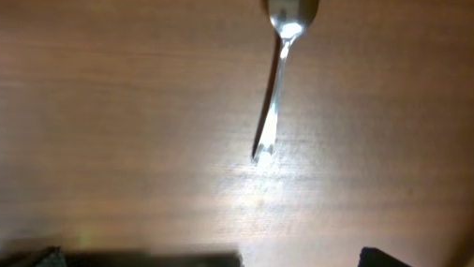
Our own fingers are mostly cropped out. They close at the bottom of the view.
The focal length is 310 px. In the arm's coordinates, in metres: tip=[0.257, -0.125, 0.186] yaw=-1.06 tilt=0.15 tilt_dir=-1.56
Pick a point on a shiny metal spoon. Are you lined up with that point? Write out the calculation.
Shiny metal spoon: at (292, 6)
Spot straight below the gripper: (179, 83)
Offset right in the image: about 0.091 m
Offset up in the image: about 0.062 m
Image right, in the arm's axes = (cos(yaw), sin(yaw)) = (cos(-1.06), sin(-1.06)) = (0.489, -0.872)
Image up, in the arm's axes = (-sin(yaw), cos(yaw)) = (0.872, 0.489)
Move = offset right * image right + offset up * image up = 0.091 * (0.489, -0.872) + 0.062 * (0.872, 0.489) = (0.099, -0.049) m
Target = tip + move = (0.257, -0.125) + (0.099, -0.049) = (0.356, -0.174) m
Distance to move = sqrt(0.099^2 + (-0.049)^2) = 0.110 m
Lined up (within 0.02 m)? 0.110 >= 0.02, so no
